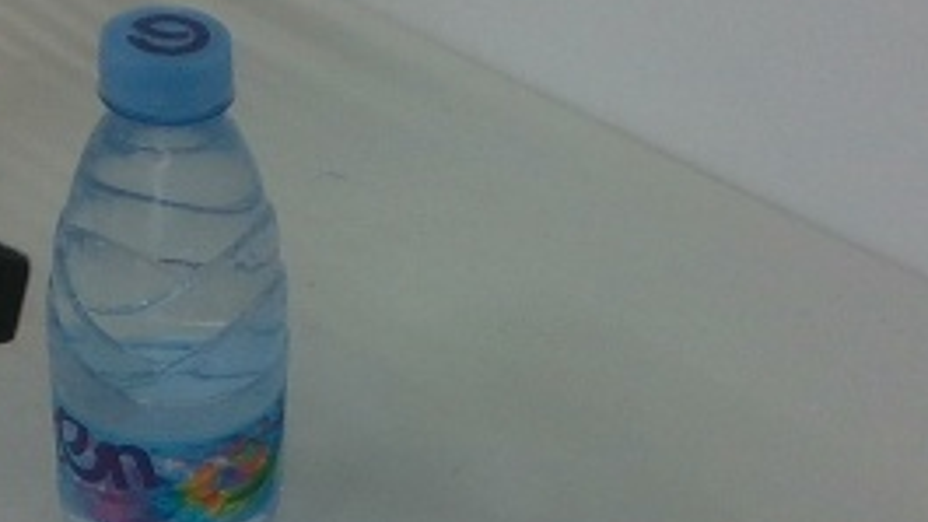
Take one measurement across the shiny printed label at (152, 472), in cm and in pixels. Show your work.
Physical size ≈ 6.0 cm
Edges: (62, 475), (279, 468)
Size in pixels = √((279 - 62)² + (475 - 468)²) = 217 px
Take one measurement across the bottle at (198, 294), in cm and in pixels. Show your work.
Physical size ≈ 6.0 cm
Edges: (50, 294), (285, 294)
Size in pixels = 285 - 50 = 235 px
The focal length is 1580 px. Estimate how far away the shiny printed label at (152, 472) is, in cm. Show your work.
Distance from the camera = focal length × physical size / size in pixels = 1580 × 6.0 / 217 = 43.7 cm
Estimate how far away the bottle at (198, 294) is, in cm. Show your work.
Distance from the camera = focal length × physical size / size in pixels = 1580 × 6.0 / 235 = 40.3 cm
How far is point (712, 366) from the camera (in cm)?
56.5
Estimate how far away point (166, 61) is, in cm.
36.4
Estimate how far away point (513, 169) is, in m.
0.661
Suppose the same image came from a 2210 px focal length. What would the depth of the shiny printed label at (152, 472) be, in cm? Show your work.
Distance from the camera = focal length × physical size / size in pixels = 2210 × 6.0 / 217 = 61.1 cm
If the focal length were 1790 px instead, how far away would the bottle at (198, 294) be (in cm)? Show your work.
Distance from the camera = focal length × physical size / size in pixels = 1790 × 6.0 / 235 = 45.7 cm
